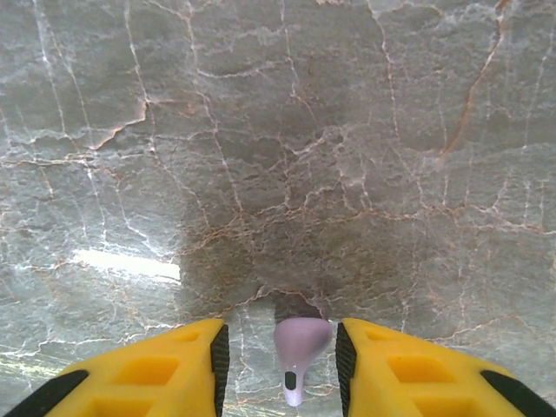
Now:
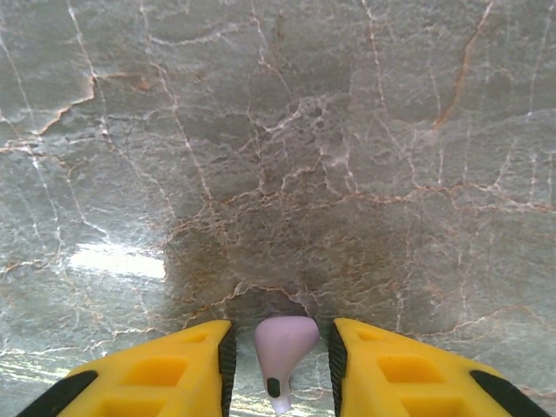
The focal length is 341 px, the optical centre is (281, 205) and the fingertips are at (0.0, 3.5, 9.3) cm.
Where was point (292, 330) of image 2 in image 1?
[307, 331]
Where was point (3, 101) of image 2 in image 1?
[67, 120]
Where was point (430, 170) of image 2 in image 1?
[436, 193]
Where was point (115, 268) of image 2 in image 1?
[152, 269]
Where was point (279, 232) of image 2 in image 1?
[300, 242]
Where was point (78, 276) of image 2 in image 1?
[119, 275]
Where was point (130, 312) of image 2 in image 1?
[162, 309]
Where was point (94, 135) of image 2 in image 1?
[143, 151]
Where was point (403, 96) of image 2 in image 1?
[414, 128]
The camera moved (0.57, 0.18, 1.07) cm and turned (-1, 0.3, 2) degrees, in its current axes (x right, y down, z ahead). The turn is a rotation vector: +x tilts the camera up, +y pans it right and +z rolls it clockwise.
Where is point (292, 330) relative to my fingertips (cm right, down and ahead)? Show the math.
In image 1: (307, 331)
Lens distortion: small
Without the rotation = (307, 331) rotated by (1, -0.3, -2) degrees = (309, 323)
Disparity in x = 309 - 292 = 17 px
Pixels from centre = 309 - 281 = 28 px
Depth = (focal length × move right - pixels from centre × move ahead) / disparity = (341 × 0.57 - 28 × 1.07) / 17 = (194.37 - 29.96) / 17 = 164.41 / 17 = 9.7 cm
Right of the camera = (x - centre x) × depth / focal length = (292 - 281) × 9.7 / 341 = 0.3 cm
Down from the camera = (y - centre y) × depth / focal length = (330 - 205) × 9.7 / 341 = 3.6 cm
Offset = (right, down, depth) - fingertips = (0.3, 3.6, 9.7) - (0.0, 3.5, 9.3) = (0.3, 0.1, 0.4) cm
Would closing now pinch that exact spot? yes
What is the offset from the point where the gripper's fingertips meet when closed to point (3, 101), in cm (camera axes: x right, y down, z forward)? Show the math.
In image 1: (67, 120)
Lens distortion: small
Without the rotation = (67, 120) rotated by (1, -0.3, -2) degrees = (61, 121)
Disparity in x = 61 - 3 = 58 px
Pixels from centre = 61 - 281 = -220 px
Depth = (focal length × move right - pixels from centre × move ahead) / disparity = (341 × 0.57 - (-220) × 1.07) / 58 = (194.37 - (-235.4)) / 58 = 429.77 / 58 = 7.4 cm
Right of the camera = (x - centre x) × depth / focal length = (3 - 281) × 7.4 / 341 = -6.0 cm
Down from the camera = (y - centre y) × depth / focal length = (101 - 205) × 7.4 / 341 = -2.3 cm
Offset = (right, down, depth) - fingertips = (-6.0, -2.3, 7.4) - (0.0, 3.5, 9.3) = (-6.0, -5.8, -1.9) cm
Would closing now pinch that exact spot? no
